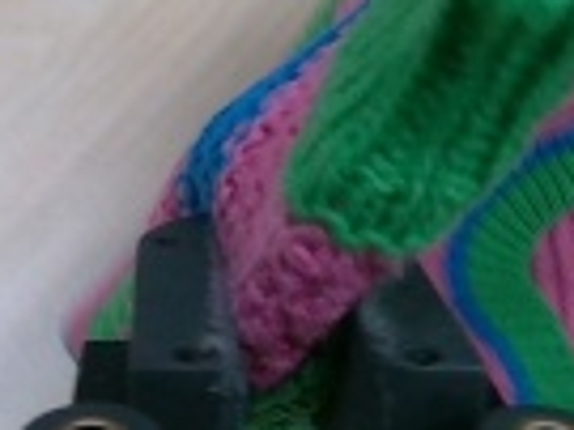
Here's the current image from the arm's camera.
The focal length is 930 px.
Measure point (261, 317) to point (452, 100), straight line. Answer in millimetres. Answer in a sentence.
The distance is about 29 millimeters.

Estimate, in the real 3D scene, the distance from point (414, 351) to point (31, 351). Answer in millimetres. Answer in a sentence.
It comes to 122 millimeters.

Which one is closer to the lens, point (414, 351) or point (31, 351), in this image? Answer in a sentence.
Point (414, 351) is nearer the lens.

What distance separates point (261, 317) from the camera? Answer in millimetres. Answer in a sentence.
Its depth is about 91 millimeters.

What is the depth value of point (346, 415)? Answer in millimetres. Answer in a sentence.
I'd say 88 millimeters.

